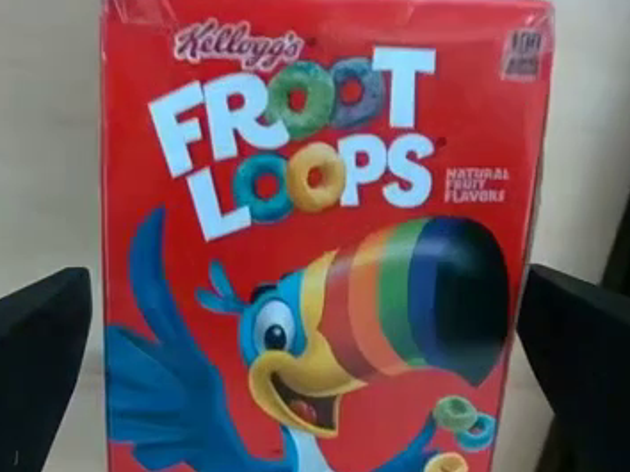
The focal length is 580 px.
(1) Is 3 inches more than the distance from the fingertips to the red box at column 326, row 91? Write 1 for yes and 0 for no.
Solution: 1
